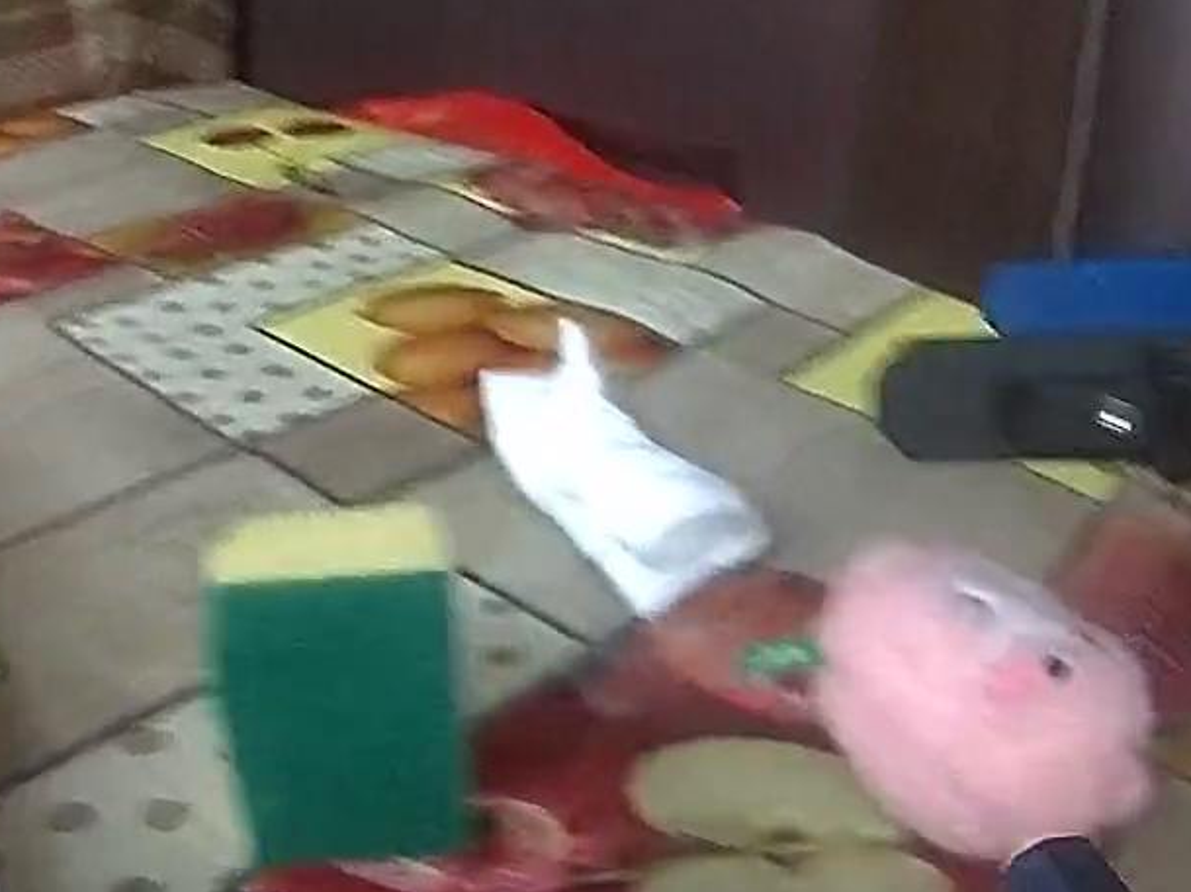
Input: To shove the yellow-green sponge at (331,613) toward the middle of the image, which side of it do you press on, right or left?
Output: Left.
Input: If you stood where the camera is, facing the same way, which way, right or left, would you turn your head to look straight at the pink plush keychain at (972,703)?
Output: Right.
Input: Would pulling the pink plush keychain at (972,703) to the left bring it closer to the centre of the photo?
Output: Yes.
